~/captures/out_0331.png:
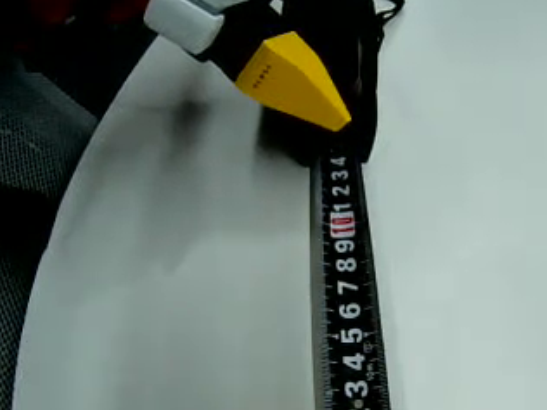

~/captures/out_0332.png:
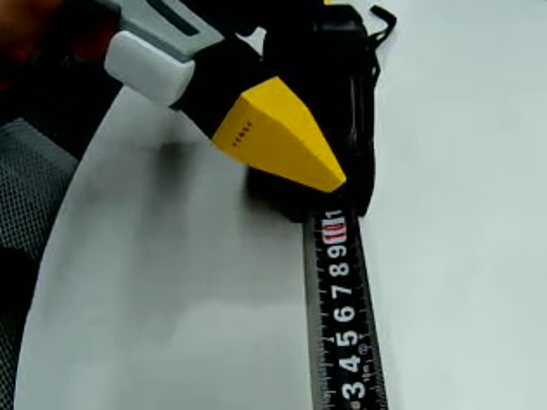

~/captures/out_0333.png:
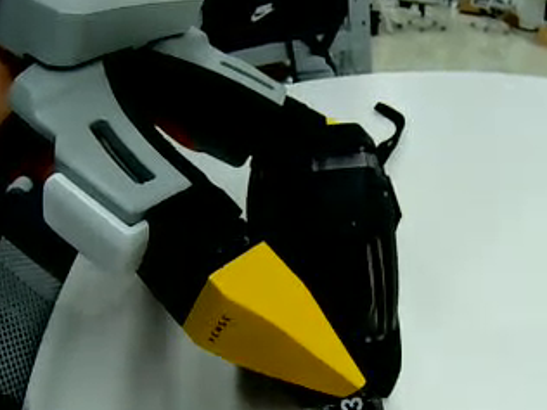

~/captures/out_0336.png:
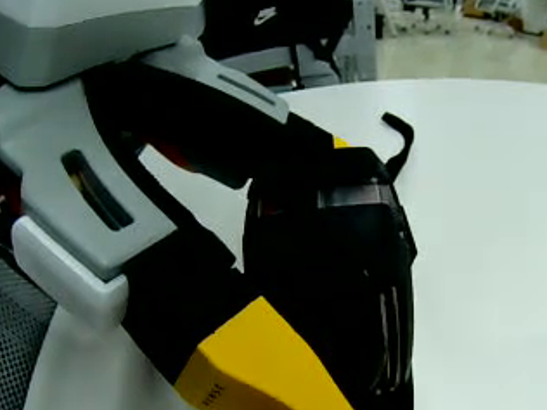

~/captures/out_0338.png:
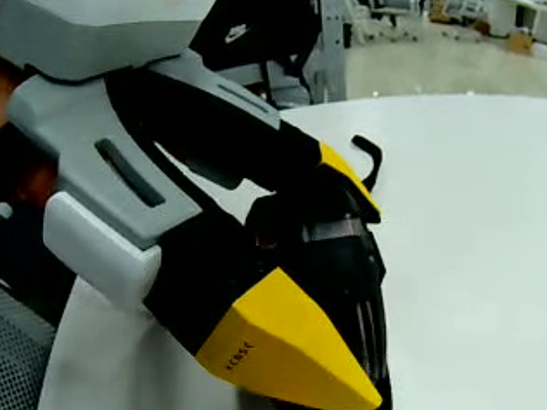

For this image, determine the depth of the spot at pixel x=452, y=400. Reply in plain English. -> The spot at pixel x=452, y=400 sits 13.8 cm from the camera.
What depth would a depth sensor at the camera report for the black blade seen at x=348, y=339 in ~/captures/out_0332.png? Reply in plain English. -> The black blade seen at x=348, y=339 in ~/captures/out_0332.png appears at a camera distance of 11.6 cm.
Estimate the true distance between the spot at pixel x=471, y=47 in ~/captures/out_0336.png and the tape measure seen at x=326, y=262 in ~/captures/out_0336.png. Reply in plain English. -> A string stretched from the spot at pixel x=471, y=47 in ~/captures/out_0336.png to the tape measure seen at x=326, y=262 in ~/captures/out_0336.png would measure 349.3 cm.
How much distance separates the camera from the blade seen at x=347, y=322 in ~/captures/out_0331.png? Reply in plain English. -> Looking through the camera, the blade seen at x=347, y=322 in ~/captures/out_0331.png is about 11.8 cm away.
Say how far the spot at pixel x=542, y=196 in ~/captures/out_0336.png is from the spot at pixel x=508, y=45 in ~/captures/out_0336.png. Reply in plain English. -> Straight-line distance, the spot at pixel x=542, y=196 in ~/captures/out_0336.png to the spot at pixel x=508, y=45 in ~/captures/out_0336.png: 362.5 cm.
